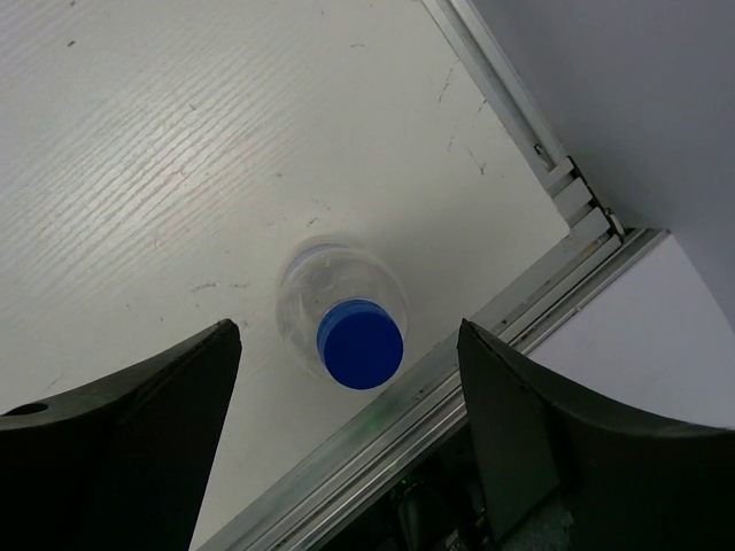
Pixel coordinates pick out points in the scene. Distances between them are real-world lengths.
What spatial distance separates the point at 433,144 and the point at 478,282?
10.6 centimetres

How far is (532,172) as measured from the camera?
330 mm

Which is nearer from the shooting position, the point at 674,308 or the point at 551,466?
the point at 551,466

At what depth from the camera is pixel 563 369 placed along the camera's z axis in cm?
35.6

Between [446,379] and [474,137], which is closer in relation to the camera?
[474,137]

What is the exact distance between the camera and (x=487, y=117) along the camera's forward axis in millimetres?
316

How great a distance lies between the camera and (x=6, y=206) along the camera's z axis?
268 mm

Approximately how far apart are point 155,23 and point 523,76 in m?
0.26

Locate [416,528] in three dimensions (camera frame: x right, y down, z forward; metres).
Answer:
(0.032, 0.164, 0.297)

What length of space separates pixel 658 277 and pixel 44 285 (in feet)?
1.46

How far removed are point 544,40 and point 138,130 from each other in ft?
0.91

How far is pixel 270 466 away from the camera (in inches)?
12.86

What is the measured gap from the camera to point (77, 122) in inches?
10.53

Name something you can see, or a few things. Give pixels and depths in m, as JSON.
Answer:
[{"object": "aluminium rail", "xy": [427, 377], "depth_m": 0.348}, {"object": "blue cap", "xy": [361, 343], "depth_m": 0.166}]

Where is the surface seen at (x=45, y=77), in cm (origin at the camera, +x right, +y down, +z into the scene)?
(-18.9, -12.0, 26.1)

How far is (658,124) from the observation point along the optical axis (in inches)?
11.36

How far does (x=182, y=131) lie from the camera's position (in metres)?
0.28

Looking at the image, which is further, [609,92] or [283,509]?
[283,509]
